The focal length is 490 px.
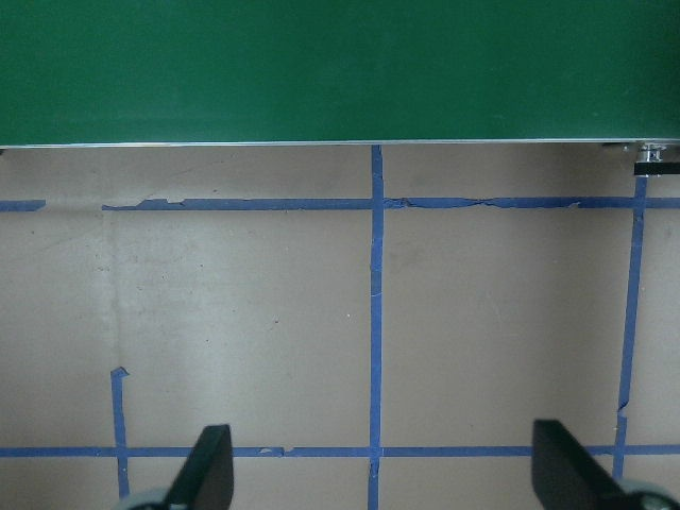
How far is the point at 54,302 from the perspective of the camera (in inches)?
18.17

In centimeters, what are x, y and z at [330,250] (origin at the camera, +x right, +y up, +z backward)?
(-1.2, 0.4, -45.5)

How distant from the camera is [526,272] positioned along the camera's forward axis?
458mm

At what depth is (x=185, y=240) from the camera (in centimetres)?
45.4

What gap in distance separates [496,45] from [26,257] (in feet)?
1.469

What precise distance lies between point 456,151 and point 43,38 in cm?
34.0

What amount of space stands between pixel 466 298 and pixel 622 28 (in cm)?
24.8

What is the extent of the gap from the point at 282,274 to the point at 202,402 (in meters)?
0.148

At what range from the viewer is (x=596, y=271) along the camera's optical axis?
45.8cm

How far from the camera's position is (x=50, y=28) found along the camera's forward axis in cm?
35.9

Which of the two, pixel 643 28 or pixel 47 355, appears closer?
pixel 643 28

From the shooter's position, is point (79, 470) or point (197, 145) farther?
point (79, 470)

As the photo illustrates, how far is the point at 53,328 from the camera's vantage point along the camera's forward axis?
18.31 inches

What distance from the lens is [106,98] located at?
1.197 feet

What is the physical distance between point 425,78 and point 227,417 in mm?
355

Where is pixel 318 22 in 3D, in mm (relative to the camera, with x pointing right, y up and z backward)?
(-19, 169, -359)

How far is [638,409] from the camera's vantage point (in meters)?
0.476

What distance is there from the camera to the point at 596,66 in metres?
0.365

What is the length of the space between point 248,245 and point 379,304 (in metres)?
0.134

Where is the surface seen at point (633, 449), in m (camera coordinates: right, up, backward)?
(0.285, -0.193, -0.482)
